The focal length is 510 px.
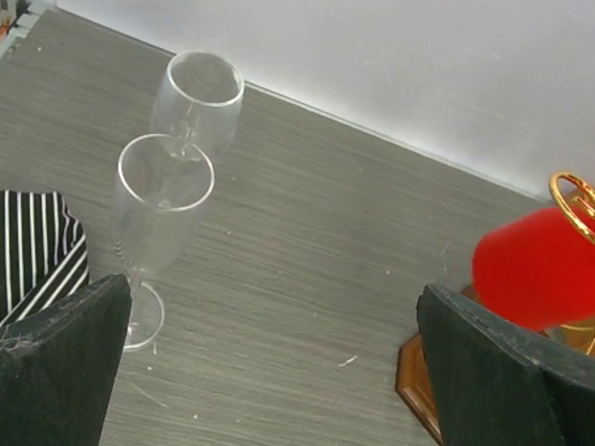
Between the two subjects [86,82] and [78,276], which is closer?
[78,276]

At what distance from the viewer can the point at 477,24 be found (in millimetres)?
585

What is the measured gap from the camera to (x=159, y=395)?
1.356 feet

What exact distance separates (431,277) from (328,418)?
0.219m

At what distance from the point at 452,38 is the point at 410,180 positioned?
179 millimetres

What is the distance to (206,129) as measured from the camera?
1.251 ft

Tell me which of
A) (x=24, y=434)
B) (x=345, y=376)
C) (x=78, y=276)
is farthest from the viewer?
(x=345, y=376)

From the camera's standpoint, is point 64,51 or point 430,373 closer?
point 430,373

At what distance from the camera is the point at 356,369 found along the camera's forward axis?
495 mm

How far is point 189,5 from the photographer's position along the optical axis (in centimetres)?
60.4

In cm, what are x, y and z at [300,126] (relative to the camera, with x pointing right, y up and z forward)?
(0.3, 12.3, 65.2)

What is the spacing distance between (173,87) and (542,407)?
12.98 inches

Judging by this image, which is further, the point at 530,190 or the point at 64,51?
the point at 530,190

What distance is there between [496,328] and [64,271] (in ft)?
1.241

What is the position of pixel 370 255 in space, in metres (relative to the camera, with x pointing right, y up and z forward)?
(0.082, -0.037, 0.579)

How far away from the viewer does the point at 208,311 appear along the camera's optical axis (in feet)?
1.542

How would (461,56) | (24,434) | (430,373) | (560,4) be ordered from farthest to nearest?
(461,56) > (560,4) > (430,373) > (24,434)

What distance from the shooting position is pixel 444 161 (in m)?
0.724

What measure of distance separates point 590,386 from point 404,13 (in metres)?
0.578

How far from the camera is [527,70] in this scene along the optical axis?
62.3cm

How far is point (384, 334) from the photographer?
529mm

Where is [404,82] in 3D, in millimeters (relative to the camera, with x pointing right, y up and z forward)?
(135, 179, 654)

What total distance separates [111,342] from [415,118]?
627mm
